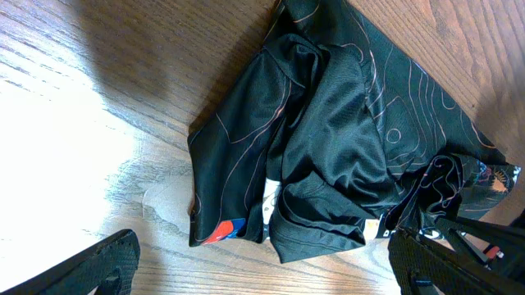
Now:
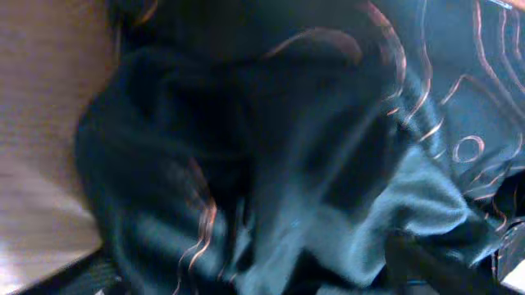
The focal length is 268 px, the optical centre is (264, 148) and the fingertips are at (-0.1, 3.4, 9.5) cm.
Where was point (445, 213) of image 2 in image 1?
[376, 169]
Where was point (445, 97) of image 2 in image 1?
[388, 102]
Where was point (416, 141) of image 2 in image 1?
[371, 117]
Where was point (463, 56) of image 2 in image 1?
[400, 87]
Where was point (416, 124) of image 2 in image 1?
[373, 109]
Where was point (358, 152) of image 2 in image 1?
[347, 108]
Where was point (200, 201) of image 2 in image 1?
[282, 100]
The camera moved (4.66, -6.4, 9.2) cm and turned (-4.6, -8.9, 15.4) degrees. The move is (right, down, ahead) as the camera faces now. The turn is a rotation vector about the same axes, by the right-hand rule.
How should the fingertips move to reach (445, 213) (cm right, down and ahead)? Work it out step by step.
Same point in image 1: (376, 169)
Lens distortion: small
With the camera's turn undone = (376, 169) rotated by (4.6, 8.9, -15.4) degrees = (427, 110)
Parallax in y = 110 - 213 = -103 px
Pixels from centre = 110 - 148 = -38 px
Depth = (focal length × move down - pixels from centre × move ahead) / parallax = (268 × (-6.4) - (-38) × 9.2) / (-103) = (-1715.2 - (-349.6)) / (-103) = -1365.6 / (-103) = 13.3 cm
Right of the camera = (x - centre x) × depth / focal length = (445 - 264) × 13.3 / 268 = 9.0 cm
Down from the camera = (y - centre y) × depth / focal length = (213 - 148) × 13.3 / 268 = 3.2 cm
Offset = (right, down, depth) - fingertips = (9.0, 3.2, 13.3) - (-0.1, 3.4, 9.5) = (9.1, -0.2, 3.8) cm
Between the fingers? no
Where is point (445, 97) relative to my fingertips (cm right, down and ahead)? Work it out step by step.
Same point in image 1: (388, 102)
Lens distortion: small
With the camera's turn undone = (388, 102) rotated by (4.6, 8.9, -15.4) degrees = (424, 34)
Parallax in y = 34 - 97 = -63 px
Pixels from centre = 34 - 148 = -114 px
Depth = (focal length × move down - pixels from centre × move ahead) / parallax = (268 × (-6.4) - (-114) × 9.2) / (-63) = (-1715.2 - (-1048.8)) / (-63) = -666.4 / (-63) = 10.6 cm
Right of the camera ≈ 7.3 cm
Down from the camera ≈ -2.1 cm
Offset = (right, down, depth) - fingertips = (7.3, -2.1, 10.6) - (-0.1, 3.4, 9.5) = (7.4, -5.5, 1.1) cm
Between the fingers? no
